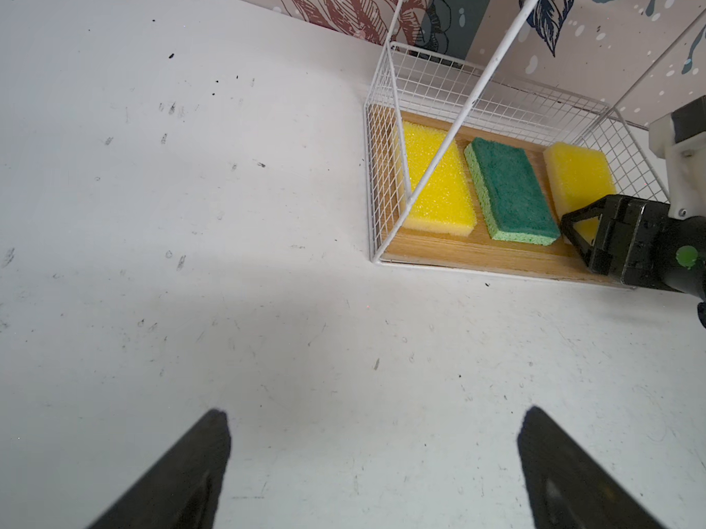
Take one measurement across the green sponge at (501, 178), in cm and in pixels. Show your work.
Actual span ≈ 12.0 cm
Edge pixels: (485, 140), (529, 243)
Span in pixels = √((529 - 485)² + (243 - 140)²) = 112 px
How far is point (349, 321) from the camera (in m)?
0.27
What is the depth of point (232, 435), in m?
0.21
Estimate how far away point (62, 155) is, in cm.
27.1
